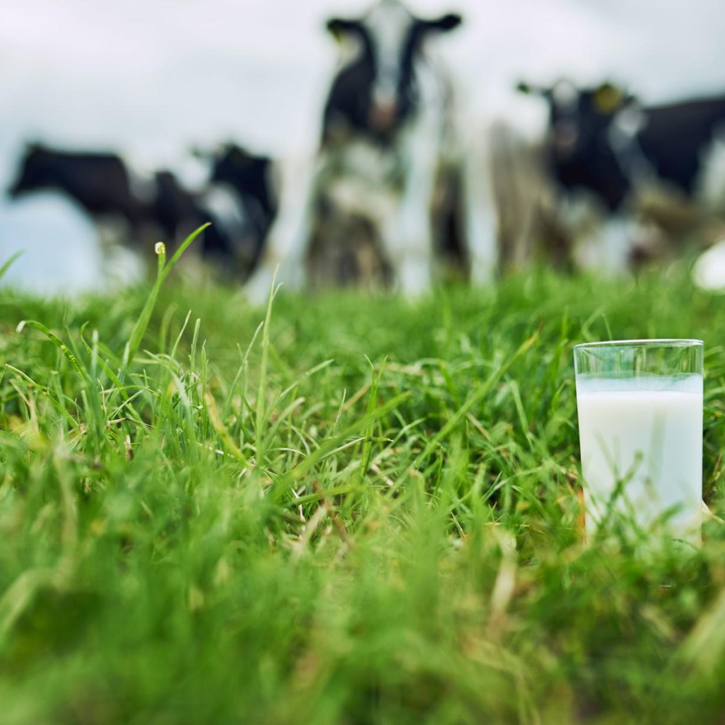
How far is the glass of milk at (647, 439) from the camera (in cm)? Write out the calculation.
Opposite edges: (640, 339), (640, 525)
Physical span ≈ 22.5 cm
Span in the image = 525 − 339 = 186 px
Focal length ≈ 700 px
Depth = focal length × physical span / span in the image = 700 × 22.5 / 186 = 84.7 cm
